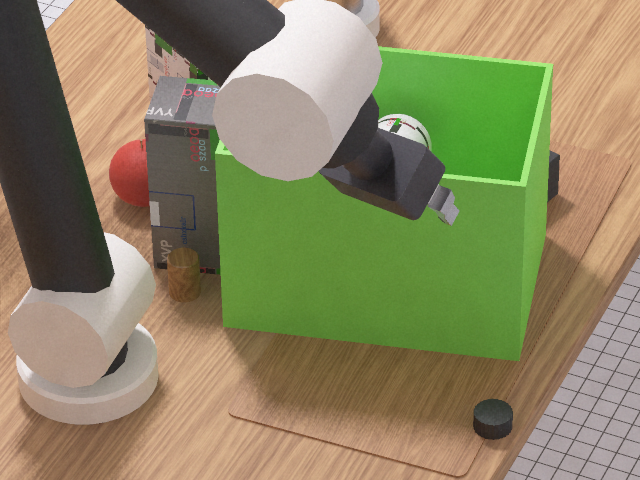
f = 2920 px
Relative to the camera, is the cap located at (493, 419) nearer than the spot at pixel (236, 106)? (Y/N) N
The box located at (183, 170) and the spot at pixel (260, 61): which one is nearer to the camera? The spot at pixel (260, 61) is nearer.
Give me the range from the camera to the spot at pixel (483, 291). Its depth is about 2.84 meters.
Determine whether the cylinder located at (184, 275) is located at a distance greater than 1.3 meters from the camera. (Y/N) Y
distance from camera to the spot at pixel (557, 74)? Roughly 3.27 meters from the viewpoint.
